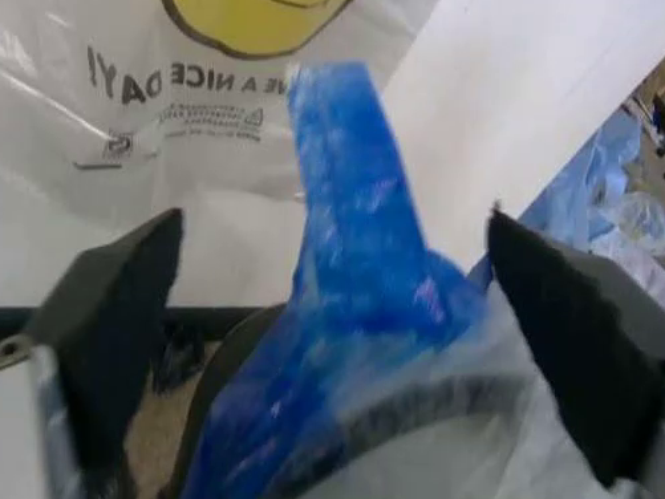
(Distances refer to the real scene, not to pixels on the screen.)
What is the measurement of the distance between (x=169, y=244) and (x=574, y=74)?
0.522 m

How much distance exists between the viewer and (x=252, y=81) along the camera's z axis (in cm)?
32.6

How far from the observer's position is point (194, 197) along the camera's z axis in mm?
392

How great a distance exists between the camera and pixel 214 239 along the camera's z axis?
1.456 feet

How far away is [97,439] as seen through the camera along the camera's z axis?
0.080 m

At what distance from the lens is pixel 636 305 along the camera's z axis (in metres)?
0.092

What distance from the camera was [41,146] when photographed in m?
0.280

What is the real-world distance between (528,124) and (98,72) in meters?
0.473

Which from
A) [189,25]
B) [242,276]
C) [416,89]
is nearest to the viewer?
[189,25]

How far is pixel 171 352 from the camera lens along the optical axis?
1.642ft

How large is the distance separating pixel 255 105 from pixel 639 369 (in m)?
0.311

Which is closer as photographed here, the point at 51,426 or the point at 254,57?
the point at 51,426

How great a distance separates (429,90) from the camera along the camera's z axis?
0.426 meters

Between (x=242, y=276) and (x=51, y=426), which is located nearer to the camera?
(x=51, y=426)

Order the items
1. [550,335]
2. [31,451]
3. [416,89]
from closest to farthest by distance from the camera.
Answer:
[31,451], [550,335], [416,89]

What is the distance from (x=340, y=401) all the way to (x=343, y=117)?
0.182ft

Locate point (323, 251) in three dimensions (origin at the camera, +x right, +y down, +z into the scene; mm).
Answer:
(-3, 0, 112)

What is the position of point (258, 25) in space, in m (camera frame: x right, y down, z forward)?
(-0.049, -0.110, 0.277)

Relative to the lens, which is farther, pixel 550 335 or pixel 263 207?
pixel 263 207

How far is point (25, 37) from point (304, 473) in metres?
0.253

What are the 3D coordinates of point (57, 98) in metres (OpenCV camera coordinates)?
(-0.172, -0.071, 0.255)

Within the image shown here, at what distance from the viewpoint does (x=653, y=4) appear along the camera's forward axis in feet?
1.563

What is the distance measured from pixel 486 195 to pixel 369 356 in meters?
0.543
